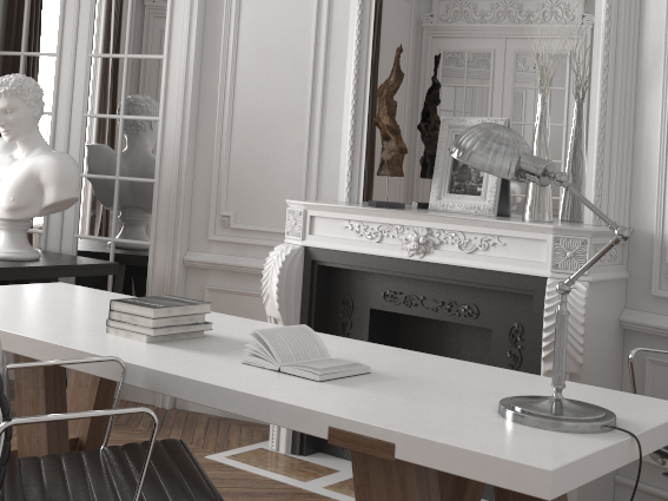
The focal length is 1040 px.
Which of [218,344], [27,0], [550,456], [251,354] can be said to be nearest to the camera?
[550,456]

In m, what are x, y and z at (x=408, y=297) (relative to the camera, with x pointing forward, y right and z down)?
(4.62, 0.32, 0.20)

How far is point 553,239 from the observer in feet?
13.3

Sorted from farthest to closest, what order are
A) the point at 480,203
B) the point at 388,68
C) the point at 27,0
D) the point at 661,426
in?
1. the point at 27,0
2. the point at 388,68
3. the point at 480,203
4. the point at 661,426

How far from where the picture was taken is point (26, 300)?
380 centimetres

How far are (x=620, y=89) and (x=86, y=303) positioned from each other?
7.55 feet

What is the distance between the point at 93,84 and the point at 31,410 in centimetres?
244

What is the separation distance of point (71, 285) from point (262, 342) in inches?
65.3

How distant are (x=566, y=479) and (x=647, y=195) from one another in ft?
7.71

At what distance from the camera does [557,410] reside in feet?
8.18

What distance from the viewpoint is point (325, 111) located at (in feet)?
17.1

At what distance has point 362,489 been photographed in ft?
8.14

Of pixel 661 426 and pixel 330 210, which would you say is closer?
pixel 661 426

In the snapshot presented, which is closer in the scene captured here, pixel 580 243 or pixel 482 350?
pixel 580 243

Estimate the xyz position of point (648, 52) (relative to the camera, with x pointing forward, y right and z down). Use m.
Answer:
(4.25, 1.28, -0.81)

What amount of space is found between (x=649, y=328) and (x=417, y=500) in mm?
2121

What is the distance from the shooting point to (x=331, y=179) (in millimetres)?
5218

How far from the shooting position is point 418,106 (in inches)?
191

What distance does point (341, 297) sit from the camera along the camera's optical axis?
4.84 meters

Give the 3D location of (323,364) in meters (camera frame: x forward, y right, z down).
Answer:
(2.82, -0.03, 0.30)

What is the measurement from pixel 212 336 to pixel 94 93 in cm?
272

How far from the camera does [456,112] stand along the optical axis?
475 cm

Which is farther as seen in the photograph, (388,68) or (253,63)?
(253,63)
